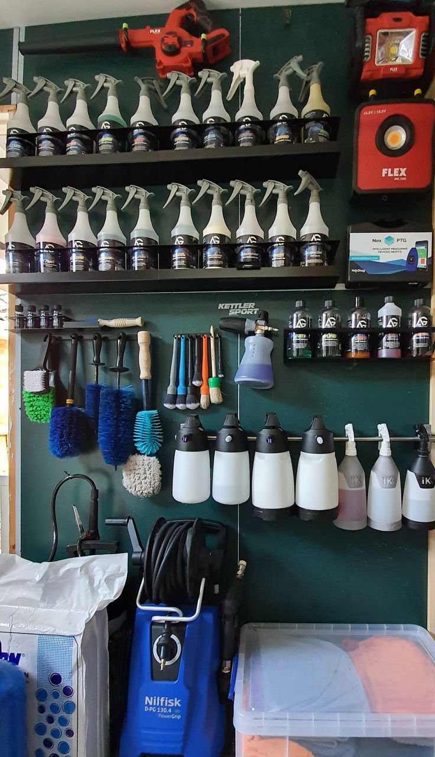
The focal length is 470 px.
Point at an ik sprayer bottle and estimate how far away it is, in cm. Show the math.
Location: (272, 472)
Edge pixels: (272, 412), (273, 520)
Size in pixels = sqrt((273 - 272)**2 + (520 - 412)**2) = 108 px
True size ~ 31.0 cm
Distance = focal length * true size / size in pixels = 470 * 31.0 / 108 = 134.9 cm
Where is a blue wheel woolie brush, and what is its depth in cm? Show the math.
Location: (116, 415)
Edge pixels: (113, 465), (121, 331)
Size in pixels = sqrt((121 - 113)**2 + (465 - 331)**2) = 134 px
True size ~ 41.2 cm
Distance = focal length * true size / size in pixels = 470 * 41.2 / 134 = 144.5 cm
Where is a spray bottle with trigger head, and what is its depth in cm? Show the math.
Location: (312, 226)
Edge pixels: (307, 171), (316, 265)
Size in pixels = sqrt((316 - 307)**2 + (265 - 171)**2) = 94 px
True size ~ 28.0 cm
Distance = focal length * true size / size in pixels = 470 * 28.0 / 94 = 140.0 cm
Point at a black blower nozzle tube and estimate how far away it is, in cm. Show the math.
Location: (72, 44)
Edge pixels: (19, 49), (119, 40)
Size in pixels = sqrt((119 - 19)**2 + (49 - 40)**2) = 100 px
True size ~ 32.7 cm
Distance = focal length * true size / size in pixels = 470 * 32.7 / 100 = 153.7 cm
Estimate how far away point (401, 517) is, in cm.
141.6
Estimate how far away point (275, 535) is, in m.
1.51
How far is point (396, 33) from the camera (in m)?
1.37
